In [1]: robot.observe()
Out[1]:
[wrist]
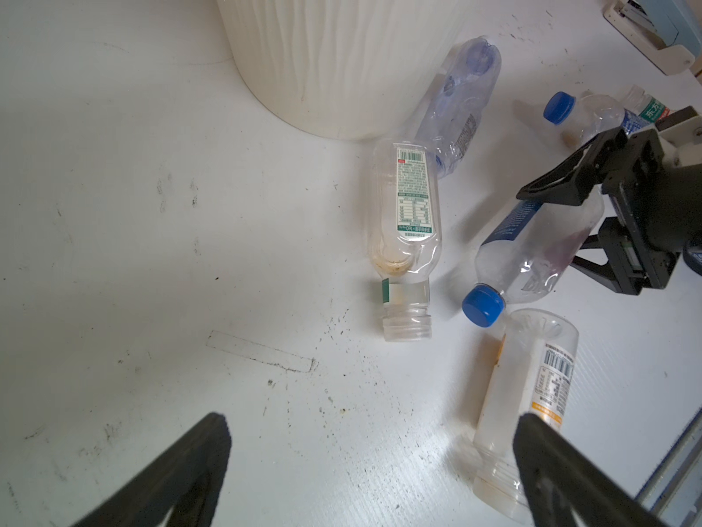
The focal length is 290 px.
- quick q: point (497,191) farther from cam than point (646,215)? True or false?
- True.
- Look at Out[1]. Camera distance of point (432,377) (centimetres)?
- ~26.0cm.
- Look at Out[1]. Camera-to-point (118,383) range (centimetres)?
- ~22.6cm.
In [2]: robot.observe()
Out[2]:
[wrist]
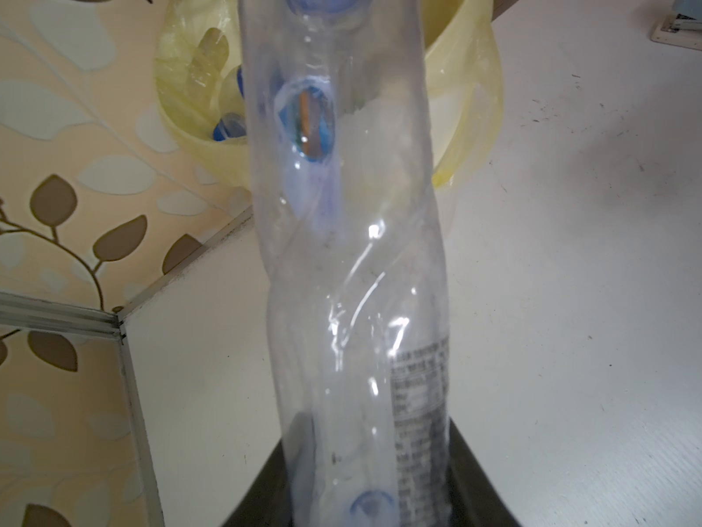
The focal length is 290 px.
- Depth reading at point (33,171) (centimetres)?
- ~39.6cm.
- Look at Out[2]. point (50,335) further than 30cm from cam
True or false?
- True.
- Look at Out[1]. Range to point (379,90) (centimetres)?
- ~24.6cm.
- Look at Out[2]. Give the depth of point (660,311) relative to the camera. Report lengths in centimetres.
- ~30.9cm.
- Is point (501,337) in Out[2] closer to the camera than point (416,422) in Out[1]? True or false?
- False.
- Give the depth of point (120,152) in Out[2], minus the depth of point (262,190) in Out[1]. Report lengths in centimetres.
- 14.7cm.
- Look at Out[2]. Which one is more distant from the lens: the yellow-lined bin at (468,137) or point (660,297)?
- Point (660,297).
